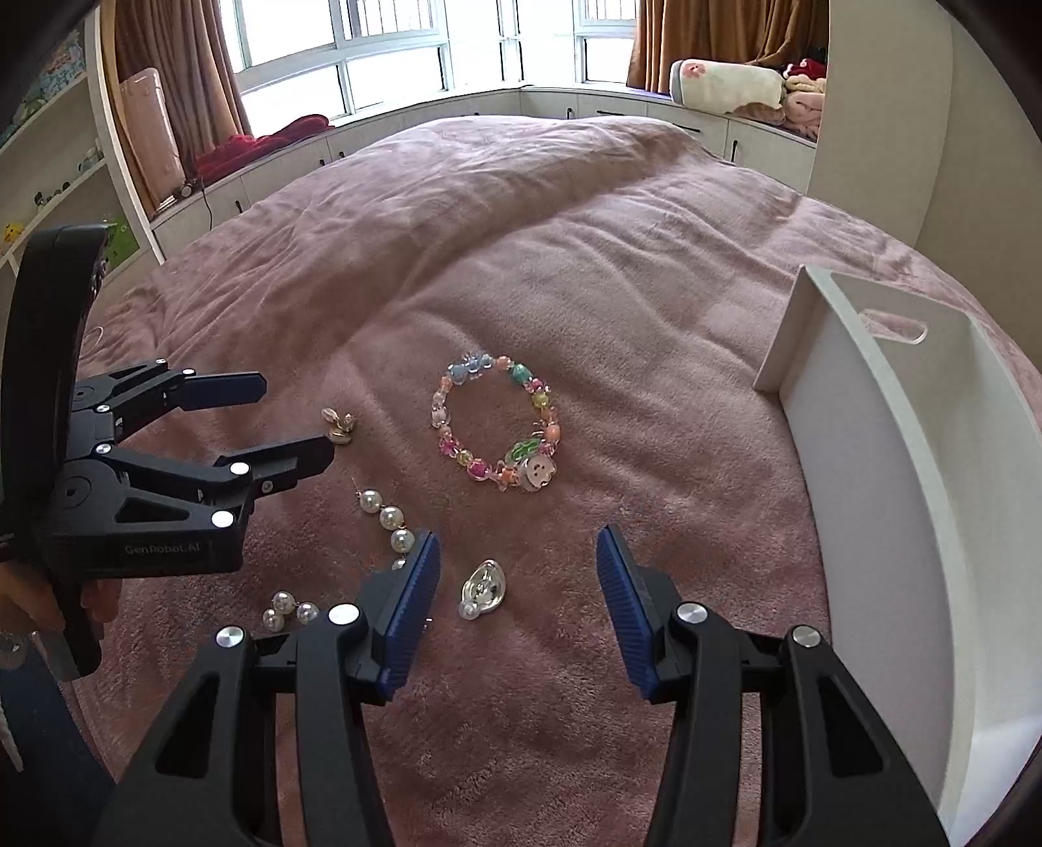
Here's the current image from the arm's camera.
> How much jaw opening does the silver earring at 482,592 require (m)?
Approximately 0.018 meters
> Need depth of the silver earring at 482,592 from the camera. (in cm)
Approximately 16.9 centimeters
